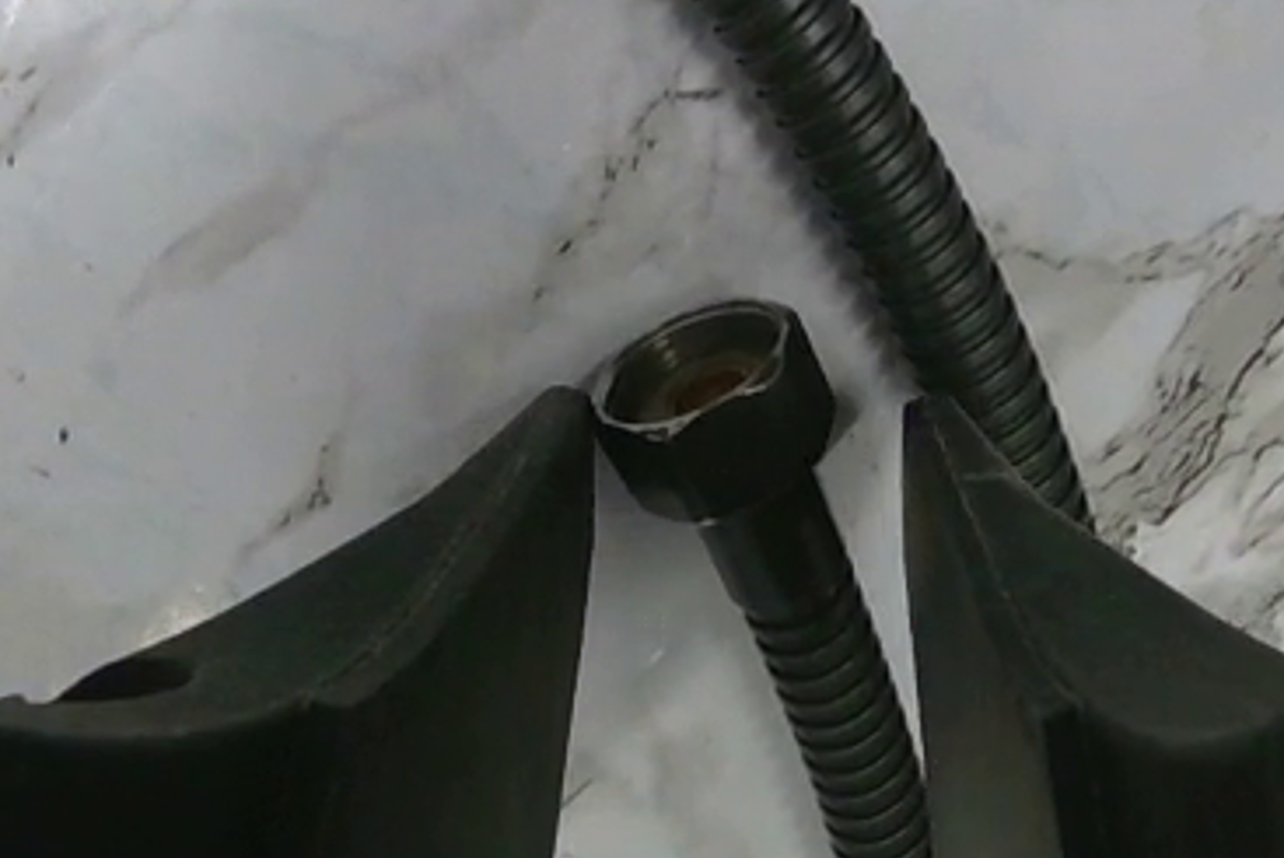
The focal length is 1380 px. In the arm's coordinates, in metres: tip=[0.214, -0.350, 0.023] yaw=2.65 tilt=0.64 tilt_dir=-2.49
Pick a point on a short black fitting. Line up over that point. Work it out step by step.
Short black fitting: at (715, 411)
Where the gripper would land: (748, 417)
Error right in the picture ≈ -0.005 m
Error up in the picture ≈ 0.004 m
Picture right, in the arm's axes = (cos(yaw), sin(yaw)) = (cos(2.65), sin(2.65)) = (-0.882, 0.472)
Picture up, in the arm's axes = (-sin(yaw), cos(yaw)) = (-0.472, -0.882)
Move = error right × picture right + error up × picture up = -0.005 × (-0.882, 0.472) + 0.004 × (-0.472, -0.882) = (0.003, -0.006) m
Goal = tip + move = (0.214, -0.350) + (0.003, -0.006) = (0.217, -0.356) m
Length of the move = √(0.003² + (-0.006)²) = 0.007 m
Already lined up (within 0.02 m)? 0.007 < 0.02, so yes
